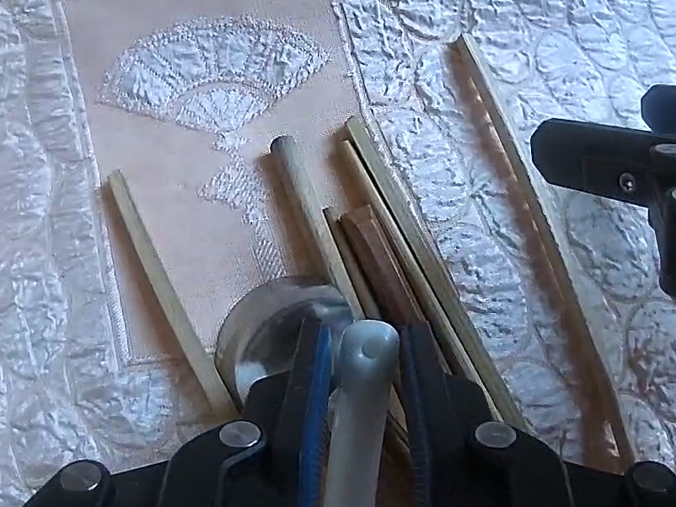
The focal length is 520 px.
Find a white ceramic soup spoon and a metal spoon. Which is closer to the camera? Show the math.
White ceramic soup spoon: at (348, 473), depth ≈ 11.1 cm
Metal spoon: at (277, 322), depth ≈ 14.5 cm
Comparison: 11.1 < 14.5
Answer: white ceramic soup spoon
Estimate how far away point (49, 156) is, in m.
0.155
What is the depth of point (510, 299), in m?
0.159
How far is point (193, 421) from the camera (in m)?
0.131
